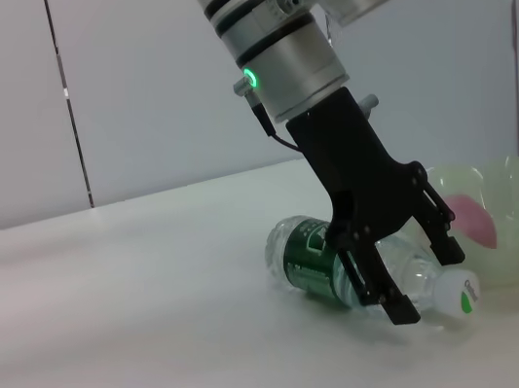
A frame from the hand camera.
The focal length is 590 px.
[INFO] width of the white cap seen at (458, 286): 3.3 centimeters
[INFO] the white cap seen at (458, 286) distance from lens: 39.5 centimeters
[INFO] the bottle range from camera: 46.1 centimeters
